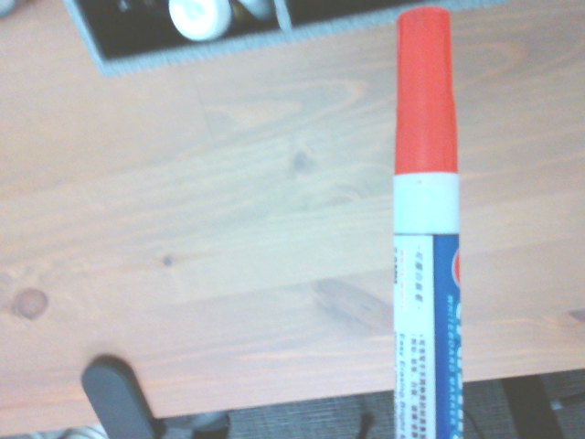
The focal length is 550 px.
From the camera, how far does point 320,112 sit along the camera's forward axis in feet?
1.051

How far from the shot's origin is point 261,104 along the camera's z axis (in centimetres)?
32.4

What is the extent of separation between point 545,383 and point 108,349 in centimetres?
98.5

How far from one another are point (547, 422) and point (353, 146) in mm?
769

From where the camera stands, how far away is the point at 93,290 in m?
0.387

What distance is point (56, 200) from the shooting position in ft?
1.203

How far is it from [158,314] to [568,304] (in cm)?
26.3

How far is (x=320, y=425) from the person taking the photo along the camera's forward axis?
4.222ft

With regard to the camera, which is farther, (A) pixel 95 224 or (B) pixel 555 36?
(A) pixel 95 224

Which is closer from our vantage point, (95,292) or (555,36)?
(555,36)

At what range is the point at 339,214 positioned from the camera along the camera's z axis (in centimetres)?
33.8

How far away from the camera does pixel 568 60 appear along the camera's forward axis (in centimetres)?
29.3

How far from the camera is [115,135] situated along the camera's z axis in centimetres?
34.5

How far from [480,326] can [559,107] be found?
5.45 inches

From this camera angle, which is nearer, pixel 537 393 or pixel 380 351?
pixel 380 351

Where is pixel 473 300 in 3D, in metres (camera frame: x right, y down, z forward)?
(0.111, 0.053, 0.343)

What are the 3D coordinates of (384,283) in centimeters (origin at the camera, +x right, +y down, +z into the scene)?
(5.7, 4.3, 34.9)
